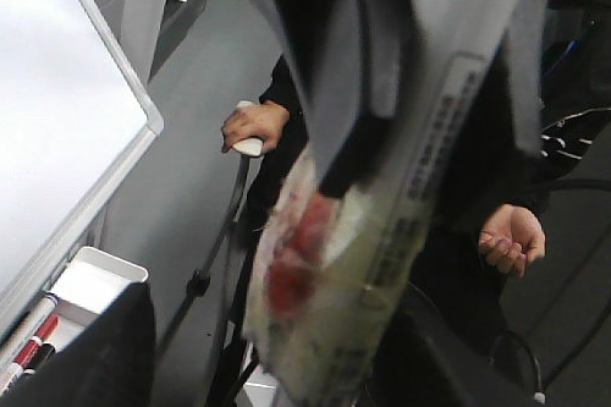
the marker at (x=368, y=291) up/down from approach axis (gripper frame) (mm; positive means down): -21
